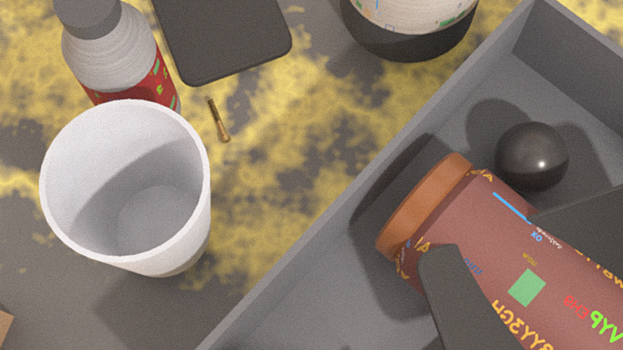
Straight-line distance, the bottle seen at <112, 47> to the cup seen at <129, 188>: 110 millimeters.
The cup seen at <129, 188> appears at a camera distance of 511 millimeters.
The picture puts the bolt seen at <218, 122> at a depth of 533 millimeters.
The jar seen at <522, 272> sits 427 millimeters from the camera.
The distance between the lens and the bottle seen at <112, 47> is 427 millimeters.
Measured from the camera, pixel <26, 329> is 501 millimeters away.
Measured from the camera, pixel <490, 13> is 559 millimeters away.
